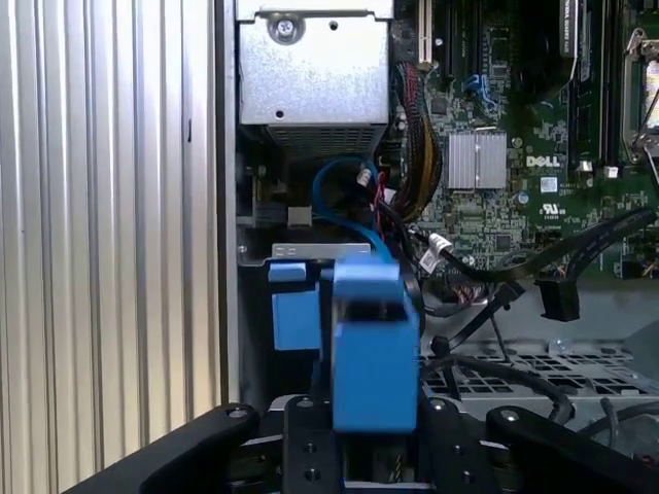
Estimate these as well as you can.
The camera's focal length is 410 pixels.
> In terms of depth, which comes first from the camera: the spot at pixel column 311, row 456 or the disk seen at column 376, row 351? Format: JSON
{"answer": "spot at pixel column 311, row 456"}
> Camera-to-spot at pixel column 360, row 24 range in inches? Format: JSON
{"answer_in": 6.6}
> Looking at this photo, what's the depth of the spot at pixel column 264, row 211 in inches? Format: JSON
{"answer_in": 7.8}
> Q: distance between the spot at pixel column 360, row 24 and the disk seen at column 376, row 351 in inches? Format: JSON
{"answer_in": 5.3}
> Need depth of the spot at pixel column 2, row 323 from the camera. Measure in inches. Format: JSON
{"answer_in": 13.4}
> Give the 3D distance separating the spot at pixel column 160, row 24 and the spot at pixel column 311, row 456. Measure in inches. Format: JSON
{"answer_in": 14.2}
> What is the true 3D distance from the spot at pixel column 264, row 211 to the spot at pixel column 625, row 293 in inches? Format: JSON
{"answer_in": 12.2}
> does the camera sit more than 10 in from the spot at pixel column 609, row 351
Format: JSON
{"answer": true}
